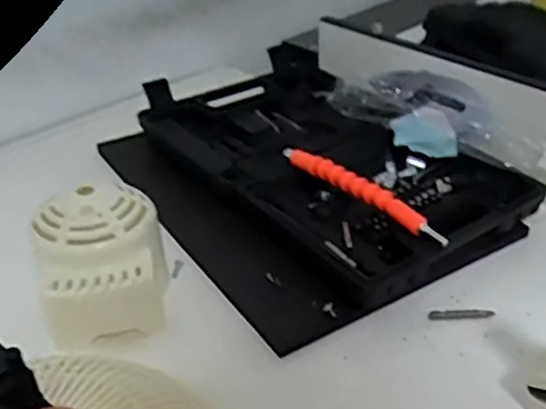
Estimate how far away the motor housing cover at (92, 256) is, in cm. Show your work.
Opposite edges: (83, 184), (82, 347)
Physical span ≈ 11.2 cm
Span in the image = √((83 - 82)² + (347 - 184)²) = 163 px
Focal length ≈ 660 px
Depth = focal length × physical span / span in the image = 660 × 11.2 / 163 = 45.3 cm
